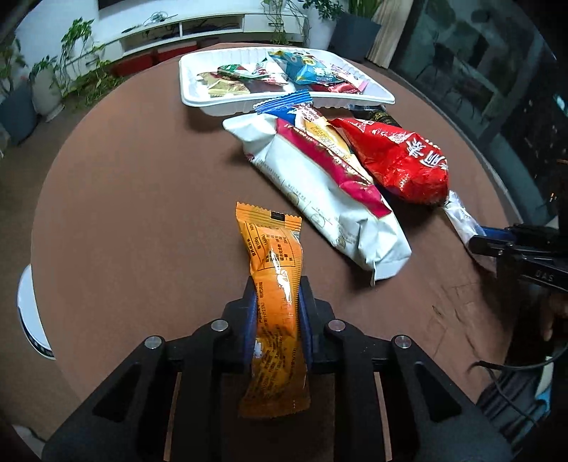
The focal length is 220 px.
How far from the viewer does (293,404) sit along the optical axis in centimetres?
8.1

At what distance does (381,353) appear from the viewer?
0.211 feet

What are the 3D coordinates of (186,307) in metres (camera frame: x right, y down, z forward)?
(-0.060, 0.052, 0.131)

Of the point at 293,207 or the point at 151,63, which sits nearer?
the point at 293,207

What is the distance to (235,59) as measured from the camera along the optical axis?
11.26 inches

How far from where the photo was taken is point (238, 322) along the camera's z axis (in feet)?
0.264

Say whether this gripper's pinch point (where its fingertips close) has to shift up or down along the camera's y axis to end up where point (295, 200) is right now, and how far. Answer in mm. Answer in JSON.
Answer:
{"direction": "up", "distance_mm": 55}

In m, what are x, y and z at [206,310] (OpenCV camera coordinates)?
(-0.046, 0.054, 0.132)

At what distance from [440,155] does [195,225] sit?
20.5cm

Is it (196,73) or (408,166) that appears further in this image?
(196,73)

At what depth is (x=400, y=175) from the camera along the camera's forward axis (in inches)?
6.01

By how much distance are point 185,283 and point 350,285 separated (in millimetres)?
119

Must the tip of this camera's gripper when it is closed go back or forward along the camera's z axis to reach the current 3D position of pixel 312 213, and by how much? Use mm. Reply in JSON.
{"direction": "forward", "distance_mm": 28}

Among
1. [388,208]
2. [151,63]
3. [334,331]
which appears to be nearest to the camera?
[334,331]

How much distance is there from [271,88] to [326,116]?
80mm

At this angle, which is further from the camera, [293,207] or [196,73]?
[196,73]

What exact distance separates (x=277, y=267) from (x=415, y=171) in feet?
0.442

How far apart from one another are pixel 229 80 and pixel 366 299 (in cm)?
28.0

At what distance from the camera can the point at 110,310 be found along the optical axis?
0.119 meters

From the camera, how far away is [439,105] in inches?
66.47

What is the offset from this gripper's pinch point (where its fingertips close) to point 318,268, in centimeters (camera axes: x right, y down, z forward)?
(3.0, -0.5, 2.6)

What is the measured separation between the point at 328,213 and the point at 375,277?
5.7 cm

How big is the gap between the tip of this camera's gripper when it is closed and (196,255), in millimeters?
62

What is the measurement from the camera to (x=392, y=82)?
0.398 meters

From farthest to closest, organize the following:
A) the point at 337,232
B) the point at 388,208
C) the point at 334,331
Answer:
the point at 337,232 > the point at 388,208 > the point at 334,331

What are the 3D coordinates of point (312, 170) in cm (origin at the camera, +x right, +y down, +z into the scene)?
(2.6, -4.2, 15.6)

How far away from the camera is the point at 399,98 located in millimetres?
356
